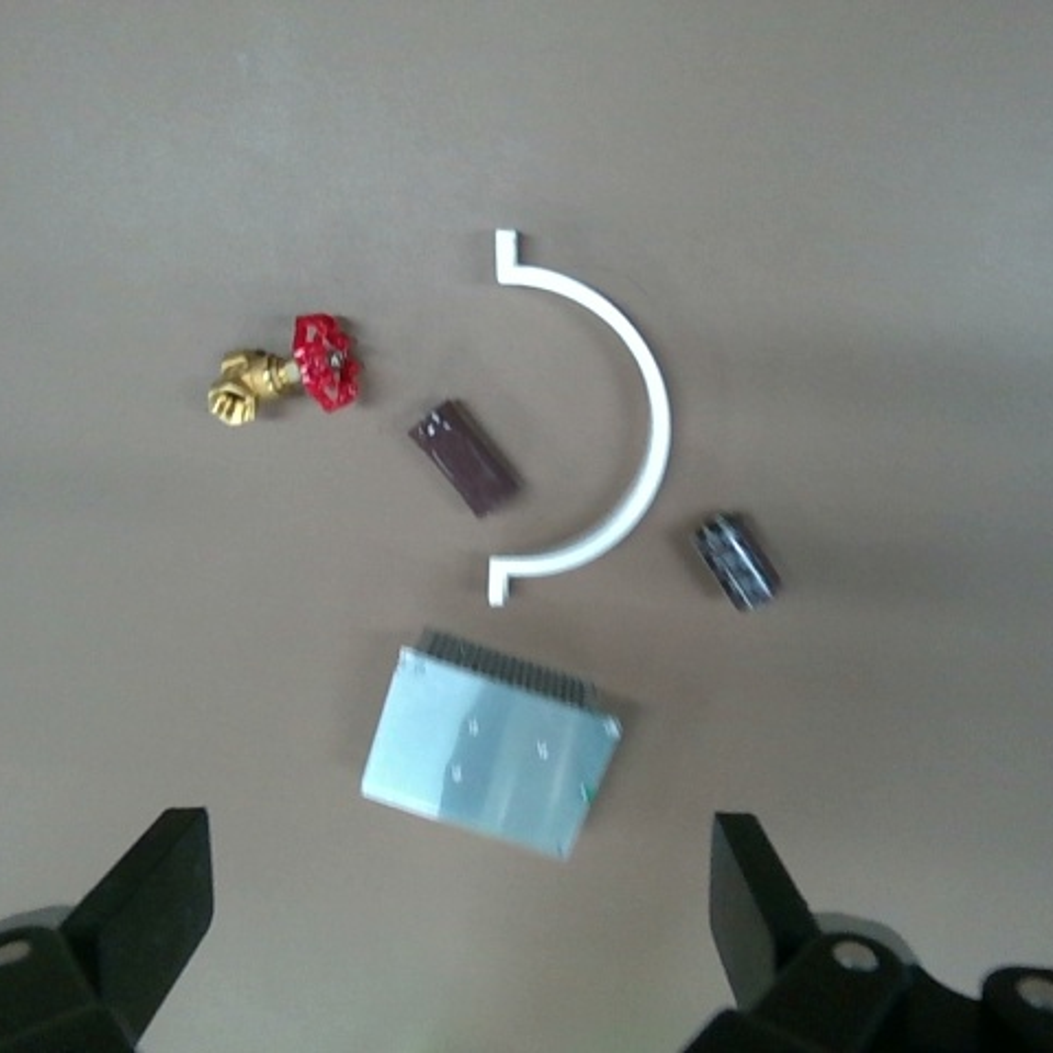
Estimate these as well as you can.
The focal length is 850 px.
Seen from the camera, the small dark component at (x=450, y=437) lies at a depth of forty-five centimetres.
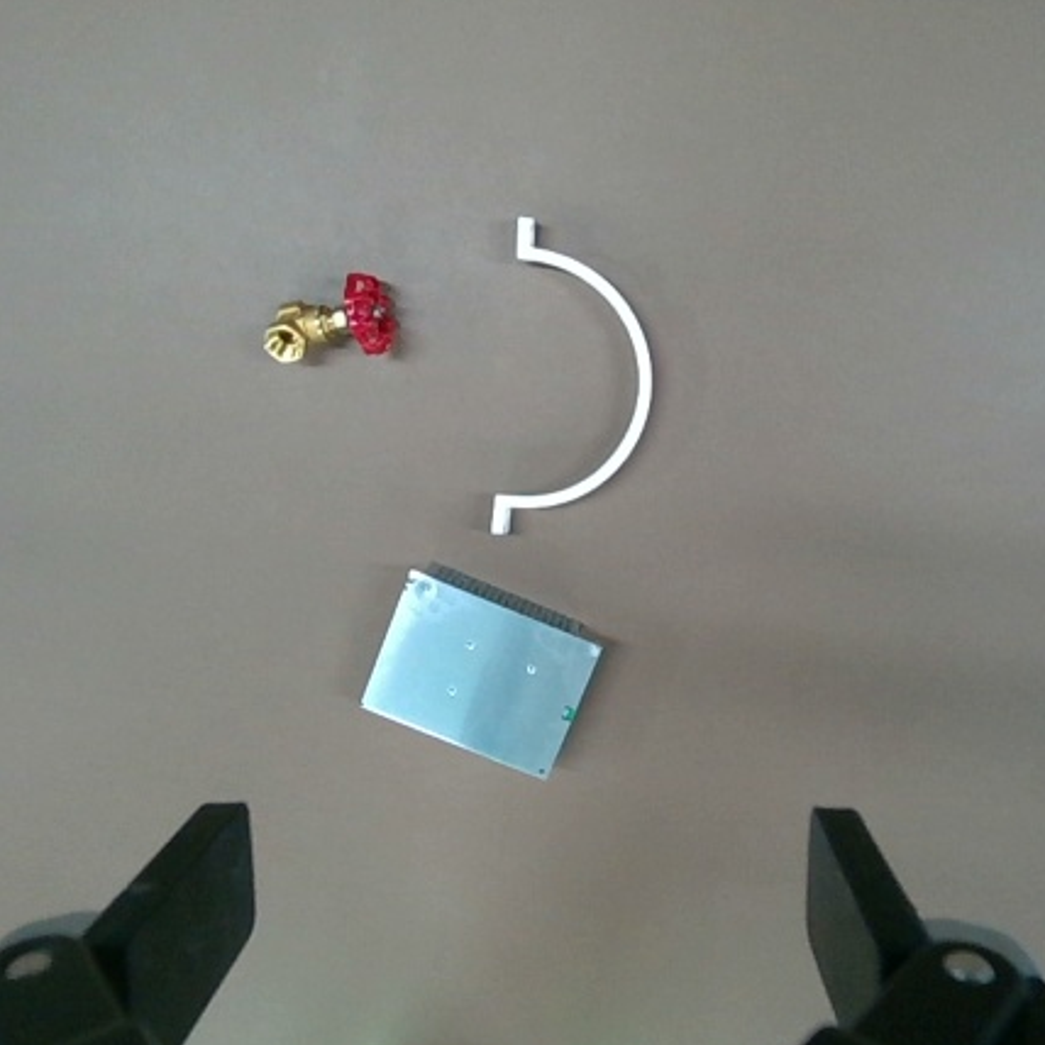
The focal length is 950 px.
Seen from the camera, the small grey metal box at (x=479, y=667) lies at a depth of sixty centimetres.
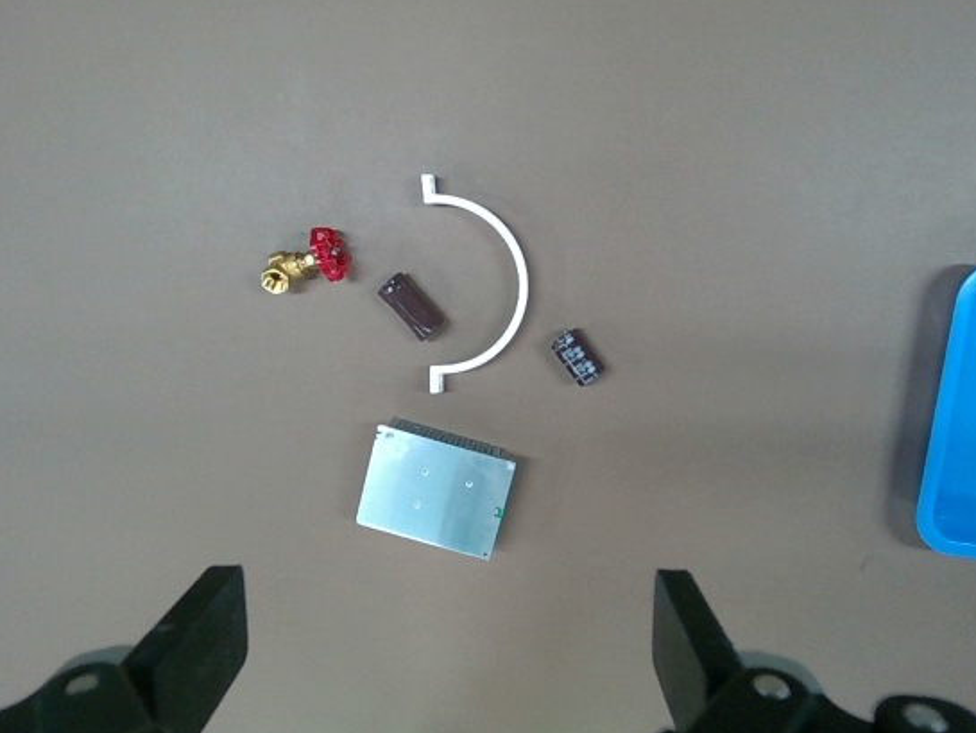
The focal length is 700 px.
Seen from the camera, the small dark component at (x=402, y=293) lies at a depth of sixty-four centimetres.
